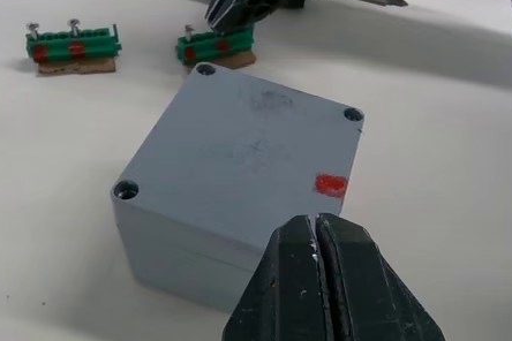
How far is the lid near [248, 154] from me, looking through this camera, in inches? 6.3 inches
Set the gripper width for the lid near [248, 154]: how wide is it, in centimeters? 7.1 centimeters
